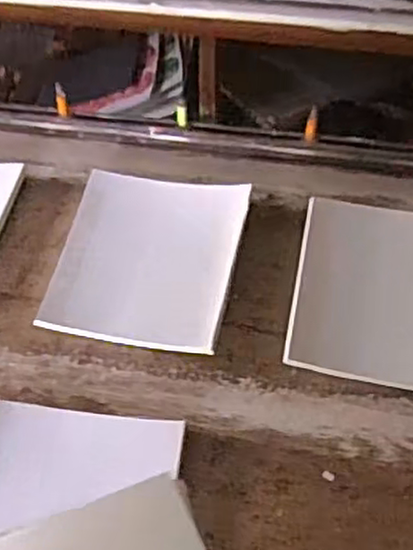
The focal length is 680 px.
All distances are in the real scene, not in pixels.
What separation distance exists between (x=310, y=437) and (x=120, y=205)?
0.40 m

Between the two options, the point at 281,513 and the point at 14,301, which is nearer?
the point at 281,513

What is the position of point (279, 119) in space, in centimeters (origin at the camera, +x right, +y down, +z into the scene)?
(16.5, -35.3, 164.3)

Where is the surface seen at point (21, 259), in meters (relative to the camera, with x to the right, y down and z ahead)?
(-0.251, -0.021, 0.920)

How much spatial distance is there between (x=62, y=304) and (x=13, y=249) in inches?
5.41

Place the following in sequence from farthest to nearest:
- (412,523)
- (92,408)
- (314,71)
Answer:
(314,71), (92,408), (412,523)

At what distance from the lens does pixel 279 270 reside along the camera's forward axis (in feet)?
2.95

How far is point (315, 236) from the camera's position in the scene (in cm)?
91.7

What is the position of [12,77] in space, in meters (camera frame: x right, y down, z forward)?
(-0.525, -0.530, 1.871)

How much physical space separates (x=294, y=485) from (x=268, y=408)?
98 millimetres

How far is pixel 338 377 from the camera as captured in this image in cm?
81.3

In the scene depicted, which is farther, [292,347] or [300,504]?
[292,347]

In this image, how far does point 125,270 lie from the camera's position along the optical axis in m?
0.87

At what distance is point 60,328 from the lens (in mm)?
837

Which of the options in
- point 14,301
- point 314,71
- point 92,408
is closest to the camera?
point 92,408

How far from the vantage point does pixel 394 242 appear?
2.932ft

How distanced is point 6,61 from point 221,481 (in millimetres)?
1604

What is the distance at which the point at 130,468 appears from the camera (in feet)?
2.34

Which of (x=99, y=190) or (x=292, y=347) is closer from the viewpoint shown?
(x=292, y=347)

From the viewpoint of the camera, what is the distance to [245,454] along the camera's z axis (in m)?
0.75

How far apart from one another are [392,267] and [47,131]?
54.5 cm

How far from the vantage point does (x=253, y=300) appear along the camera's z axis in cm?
87.2

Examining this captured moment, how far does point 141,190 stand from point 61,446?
0.38 m
